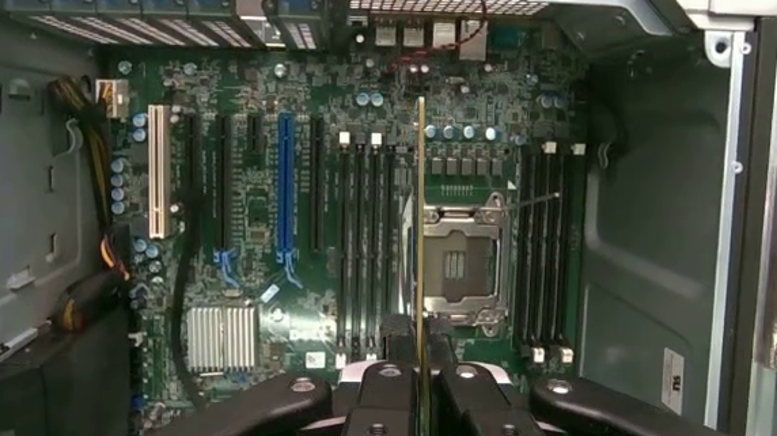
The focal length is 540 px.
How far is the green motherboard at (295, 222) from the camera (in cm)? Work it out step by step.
Physical span: about 30.7 cm
Edges: (134, 238), (581, 195)
Span in the image = sqrt((581 - 134)^2 + (238 - 195)^2) = 449 px
Distance = focal length * physical span / span in the image = 540 * 30.7 / 449 = 36.9 cm
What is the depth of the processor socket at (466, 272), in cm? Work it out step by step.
Physical span: about 8.4 cm
Edges: (466, 205), (466, 325)
Span in the image = 325 - 205 = 120 px
Distance = focal length * physical span / span in the image = 540 * 8.4 / 120 = 37.8 cm
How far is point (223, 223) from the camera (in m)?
0.354
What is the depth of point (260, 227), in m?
0.362
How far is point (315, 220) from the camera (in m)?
0.362
